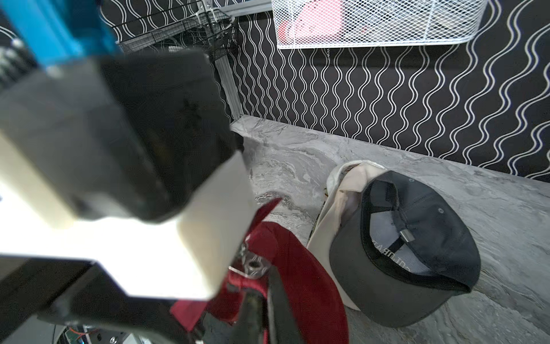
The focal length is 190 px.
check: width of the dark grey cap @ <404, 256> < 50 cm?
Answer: yes
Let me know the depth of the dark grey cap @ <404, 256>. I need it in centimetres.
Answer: 35.2 cm
